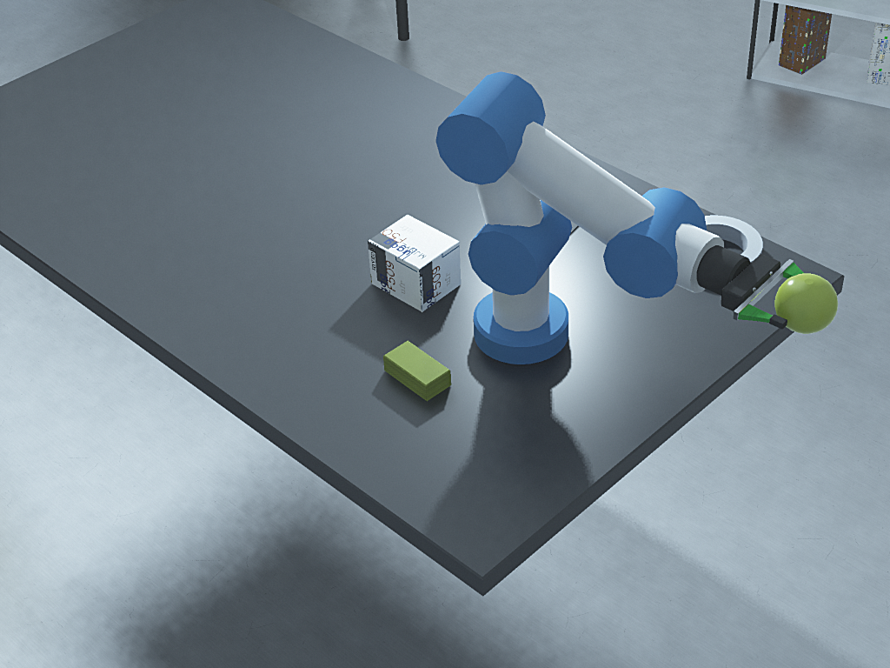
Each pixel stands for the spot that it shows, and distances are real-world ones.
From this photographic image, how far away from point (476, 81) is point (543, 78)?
15.7 cm

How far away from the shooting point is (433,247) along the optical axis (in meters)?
1.814

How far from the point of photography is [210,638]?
221.0 cm

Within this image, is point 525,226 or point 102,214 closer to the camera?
point 525,226

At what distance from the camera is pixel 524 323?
1731 mm

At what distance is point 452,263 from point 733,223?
37.8cm

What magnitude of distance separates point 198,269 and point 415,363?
36.9 cm

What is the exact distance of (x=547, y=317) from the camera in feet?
5.763

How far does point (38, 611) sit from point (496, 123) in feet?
3.886

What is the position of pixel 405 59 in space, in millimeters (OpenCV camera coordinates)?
(-95, -660, 3507)

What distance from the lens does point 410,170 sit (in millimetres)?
2068

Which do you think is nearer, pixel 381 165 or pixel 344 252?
pixel 344 252

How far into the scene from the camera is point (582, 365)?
1740 mm

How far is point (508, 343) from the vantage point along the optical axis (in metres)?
1.726

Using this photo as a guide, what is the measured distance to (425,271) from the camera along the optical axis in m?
1.795

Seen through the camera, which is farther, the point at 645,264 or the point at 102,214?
the point at 102,214

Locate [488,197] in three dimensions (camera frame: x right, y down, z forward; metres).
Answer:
(0.048, -0.152, 1.632)

